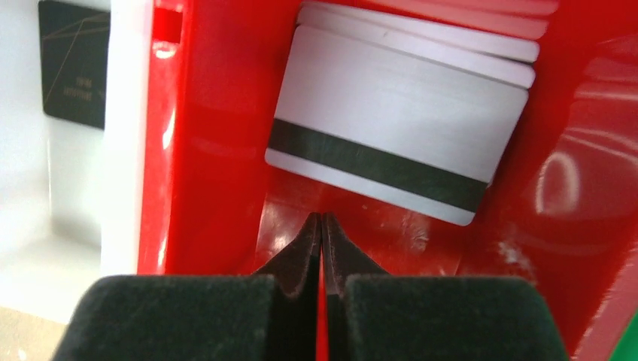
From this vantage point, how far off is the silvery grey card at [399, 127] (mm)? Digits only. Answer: 127
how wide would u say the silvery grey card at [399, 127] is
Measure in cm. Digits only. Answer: 5.6
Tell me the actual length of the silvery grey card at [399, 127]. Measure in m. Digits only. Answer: 0.089
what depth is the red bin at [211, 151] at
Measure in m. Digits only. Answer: 0.095
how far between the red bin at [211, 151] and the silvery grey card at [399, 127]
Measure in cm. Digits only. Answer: 7.1
